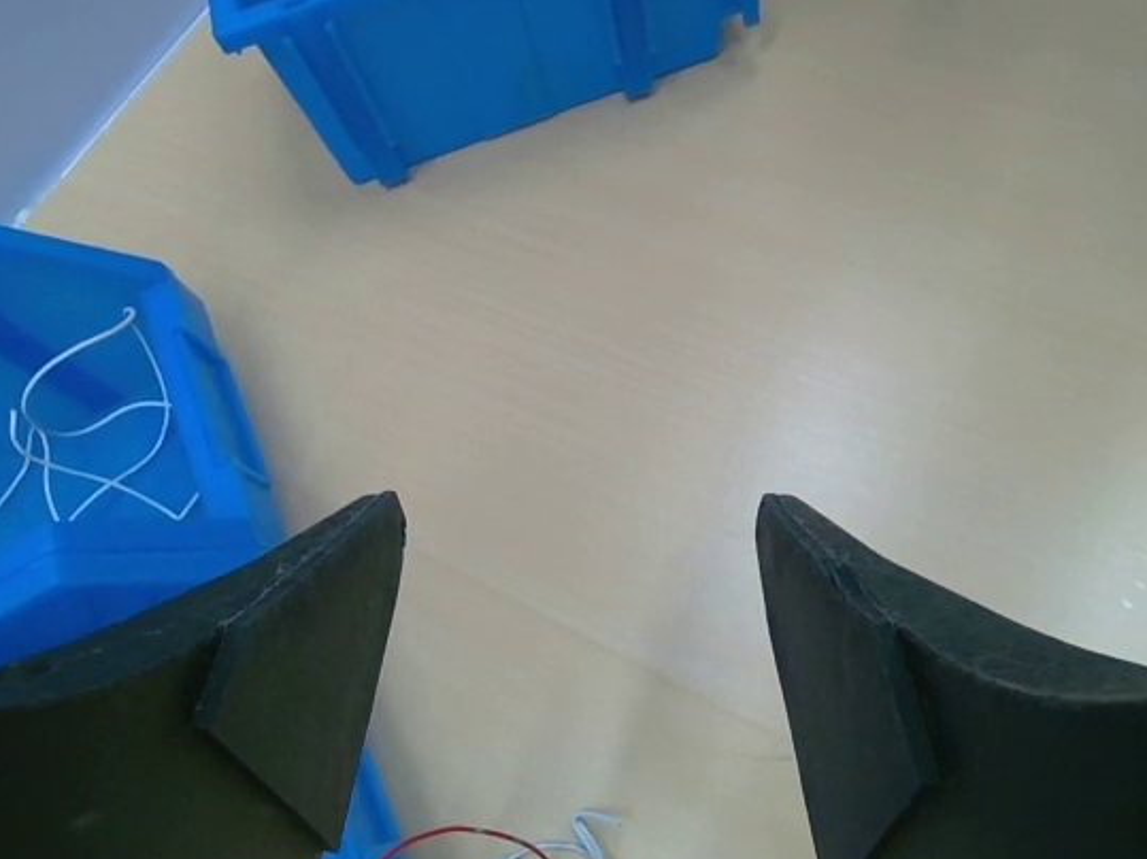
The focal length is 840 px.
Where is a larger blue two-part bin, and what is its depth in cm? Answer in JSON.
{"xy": [550, 3], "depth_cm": 37.5}
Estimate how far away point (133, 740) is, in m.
0.066
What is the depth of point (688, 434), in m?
0.348
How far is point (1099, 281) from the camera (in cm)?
34.8
